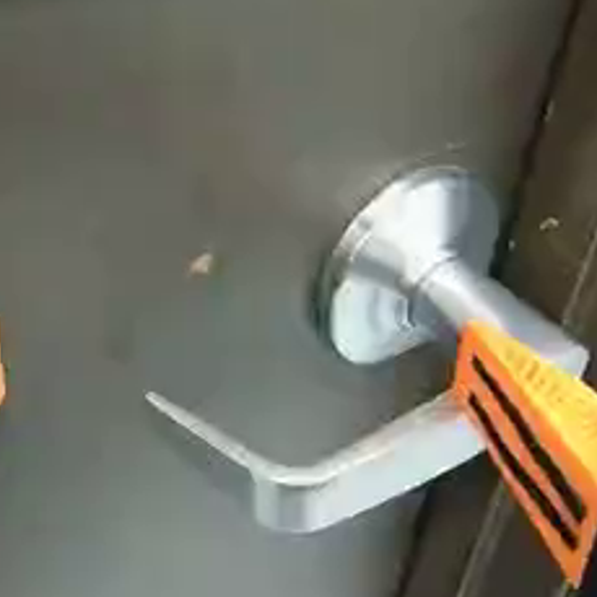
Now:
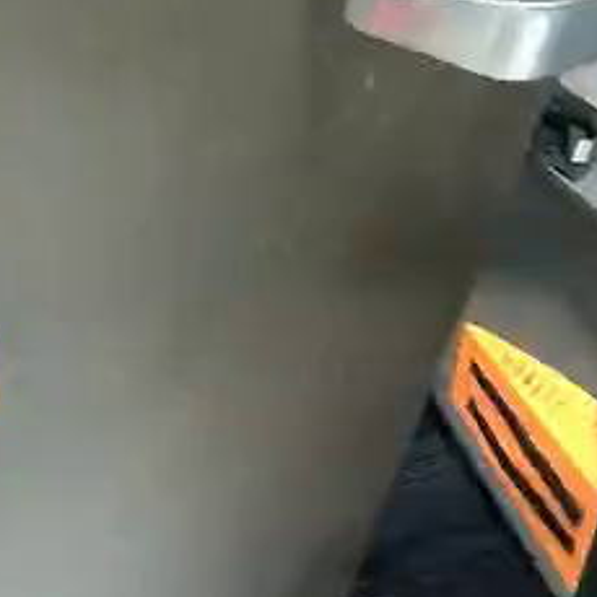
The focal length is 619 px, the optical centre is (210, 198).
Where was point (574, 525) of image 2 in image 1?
on the gripper
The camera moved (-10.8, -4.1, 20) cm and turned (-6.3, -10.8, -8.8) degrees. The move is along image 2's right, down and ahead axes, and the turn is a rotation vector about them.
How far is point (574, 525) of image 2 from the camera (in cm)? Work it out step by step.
In image 1: it moves with the camera, so can't triangulate
Estimated depth ≈ 12.3 cm
